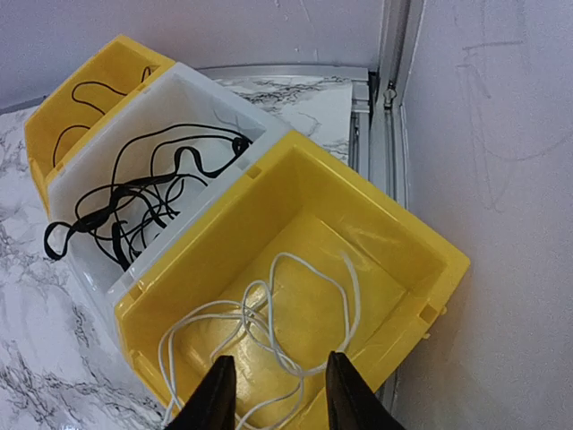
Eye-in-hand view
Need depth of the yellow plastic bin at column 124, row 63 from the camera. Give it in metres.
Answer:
0.267 meters
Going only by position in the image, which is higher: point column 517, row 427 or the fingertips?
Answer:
The fingertips
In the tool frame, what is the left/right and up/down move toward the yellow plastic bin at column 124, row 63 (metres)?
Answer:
Left by 0.160 meters and up by 0.110 meters
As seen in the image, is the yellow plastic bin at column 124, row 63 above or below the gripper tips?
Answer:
Above
